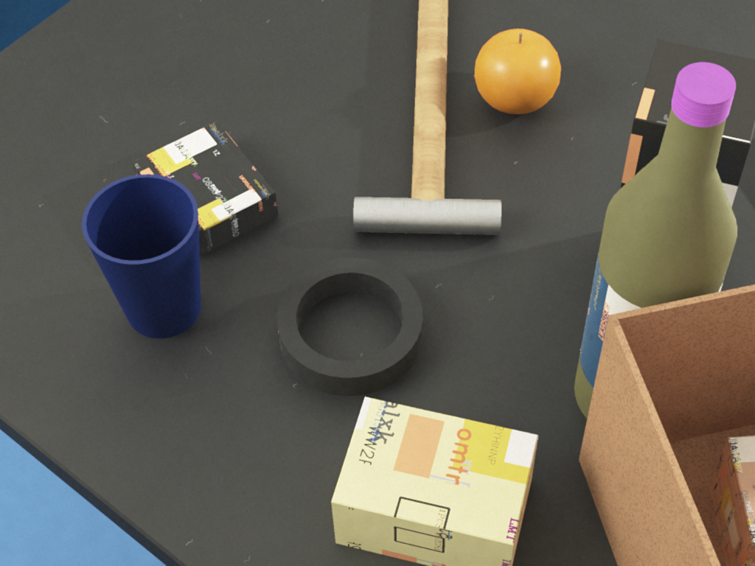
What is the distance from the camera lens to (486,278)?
984 millimetres

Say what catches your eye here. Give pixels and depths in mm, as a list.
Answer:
- box [433, 487]: 816 mm

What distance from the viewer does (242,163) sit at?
1018 mm

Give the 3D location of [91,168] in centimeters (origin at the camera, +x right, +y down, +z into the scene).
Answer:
(-22.8, -9.1, 105.6)

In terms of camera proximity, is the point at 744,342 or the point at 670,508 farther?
the point at 744,342

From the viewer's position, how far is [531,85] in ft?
3.40

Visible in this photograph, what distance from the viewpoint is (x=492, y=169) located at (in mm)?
1047

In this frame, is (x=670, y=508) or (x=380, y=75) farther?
(x=380, y=75)

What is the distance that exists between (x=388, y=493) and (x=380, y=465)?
20 millimetres

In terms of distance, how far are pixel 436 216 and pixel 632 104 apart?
0.21 metres

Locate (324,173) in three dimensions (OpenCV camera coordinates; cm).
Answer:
(-4.2, -8.6, 104.8)

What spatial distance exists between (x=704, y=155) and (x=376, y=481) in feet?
0.93

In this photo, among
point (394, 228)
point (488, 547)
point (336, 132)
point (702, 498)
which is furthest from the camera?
point (336, 132)

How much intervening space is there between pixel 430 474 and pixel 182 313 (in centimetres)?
22.9

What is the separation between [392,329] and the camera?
0.96 metres

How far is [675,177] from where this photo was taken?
0.72m

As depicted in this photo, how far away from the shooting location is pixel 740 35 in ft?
3.71

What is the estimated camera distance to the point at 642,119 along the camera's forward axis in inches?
31.99
